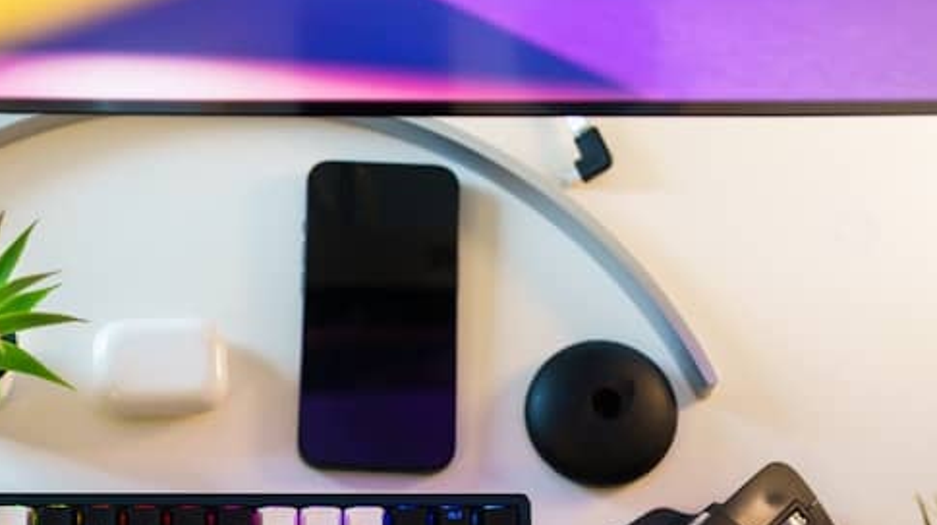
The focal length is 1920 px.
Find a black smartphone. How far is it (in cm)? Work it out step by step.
Location: (379, 317)
Opposite edges: (379, 163), (379, 468)
Span in the image = 468 - 163 = 305 px
Actual span ~ 14.0 cm
Distance = focal length * actual span / span in the image = 1920 * 14.0 / 305 = 88.1 cm
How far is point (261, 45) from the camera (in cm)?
67.0
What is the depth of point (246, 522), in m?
0.851
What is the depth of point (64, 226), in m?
0.889
